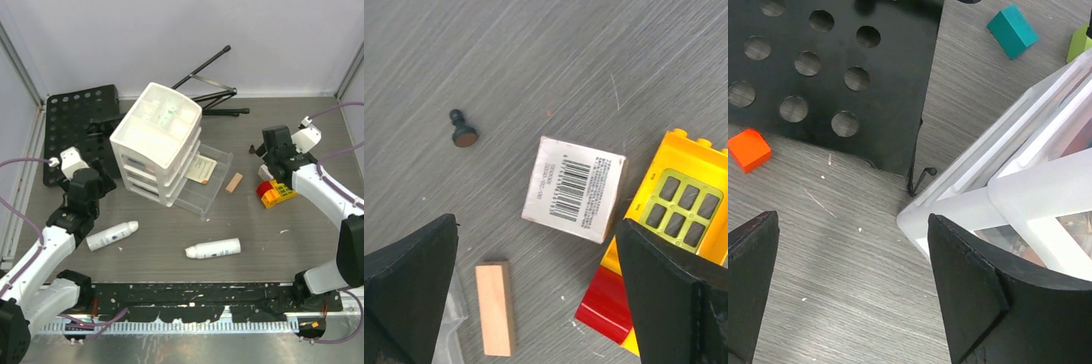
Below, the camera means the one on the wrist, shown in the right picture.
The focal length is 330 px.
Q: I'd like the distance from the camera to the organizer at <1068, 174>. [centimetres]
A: 13.9 centimetres
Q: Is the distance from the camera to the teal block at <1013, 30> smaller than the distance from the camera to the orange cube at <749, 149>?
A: No
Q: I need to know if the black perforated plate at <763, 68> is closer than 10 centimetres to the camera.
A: No
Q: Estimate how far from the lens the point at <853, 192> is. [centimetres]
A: 28.4 centimetres
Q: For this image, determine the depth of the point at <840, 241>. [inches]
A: 10.6 inches
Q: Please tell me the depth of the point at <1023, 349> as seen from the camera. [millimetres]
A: 70 millimetres
